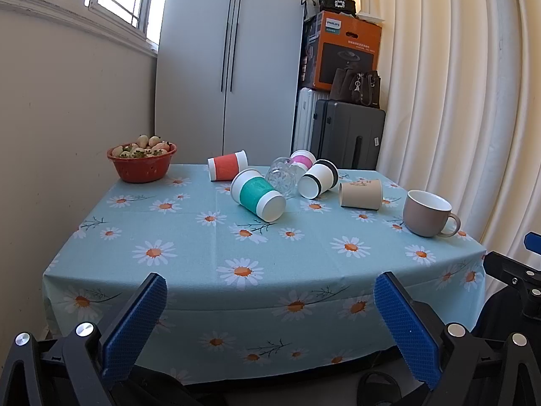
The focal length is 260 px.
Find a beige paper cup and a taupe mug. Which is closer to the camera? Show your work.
Beige paper cup: pixel (363, 194), depth ≈ 53.2 cm
Taupe mug: pixel (426, 215), depth ≈ 43.1 cm
Comparison: 43.1 < 53.2
Closer to the camera: taupe mug
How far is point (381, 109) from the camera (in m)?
1.407
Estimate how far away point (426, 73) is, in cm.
105.1
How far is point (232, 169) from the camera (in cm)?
61.8
